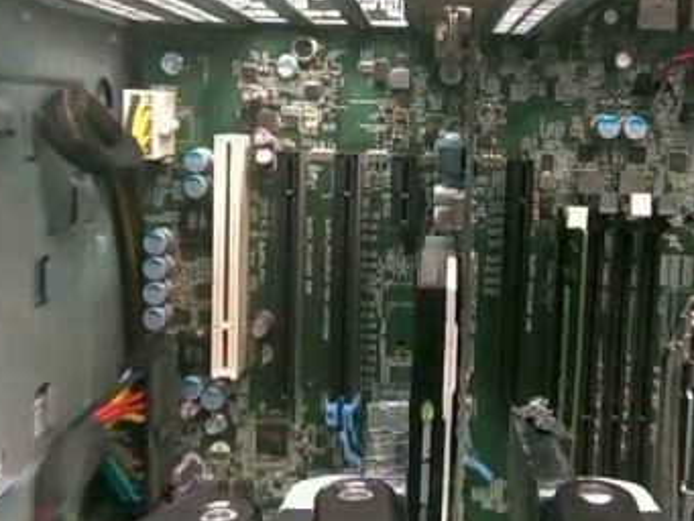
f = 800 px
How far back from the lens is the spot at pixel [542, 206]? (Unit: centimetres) 28.4 cm.
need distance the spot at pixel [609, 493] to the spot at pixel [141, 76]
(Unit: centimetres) 23.3 cm.
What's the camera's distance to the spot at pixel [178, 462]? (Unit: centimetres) 31.0 cm.
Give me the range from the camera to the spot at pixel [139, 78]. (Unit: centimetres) 29.1 cm.
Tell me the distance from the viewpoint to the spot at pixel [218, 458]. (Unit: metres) 0.312 m.
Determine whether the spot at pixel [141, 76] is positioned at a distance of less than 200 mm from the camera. No.
